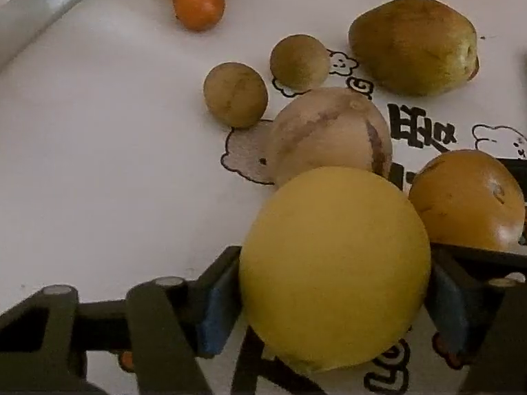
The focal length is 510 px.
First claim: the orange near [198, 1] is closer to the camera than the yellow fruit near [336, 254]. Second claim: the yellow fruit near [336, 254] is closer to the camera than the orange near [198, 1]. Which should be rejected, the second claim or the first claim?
the first claim
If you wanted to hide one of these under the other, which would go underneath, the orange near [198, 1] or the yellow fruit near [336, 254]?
the orange
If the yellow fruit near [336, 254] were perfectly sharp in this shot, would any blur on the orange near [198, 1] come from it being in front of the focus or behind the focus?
behind the focus
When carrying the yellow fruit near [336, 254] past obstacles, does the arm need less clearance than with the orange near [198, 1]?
no
